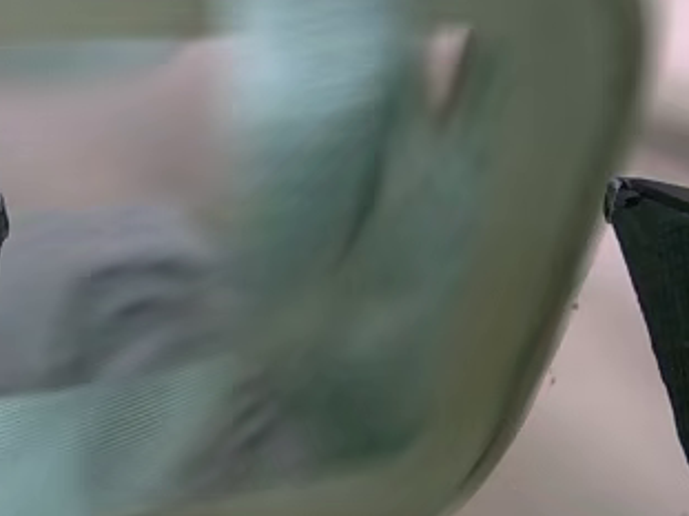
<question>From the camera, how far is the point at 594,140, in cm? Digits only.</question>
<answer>14.4</answer>
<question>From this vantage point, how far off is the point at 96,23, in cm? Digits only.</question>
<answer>10.8</answer>
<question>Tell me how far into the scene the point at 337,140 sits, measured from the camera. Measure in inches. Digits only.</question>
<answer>5.3</answer>
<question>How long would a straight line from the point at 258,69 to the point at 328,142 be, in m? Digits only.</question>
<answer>0.018</answer>
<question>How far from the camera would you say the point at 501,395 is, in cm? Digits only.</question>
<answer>18.1</answer>
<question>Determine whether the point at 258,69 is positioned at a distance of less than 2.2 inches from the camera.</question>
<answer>no</answer>
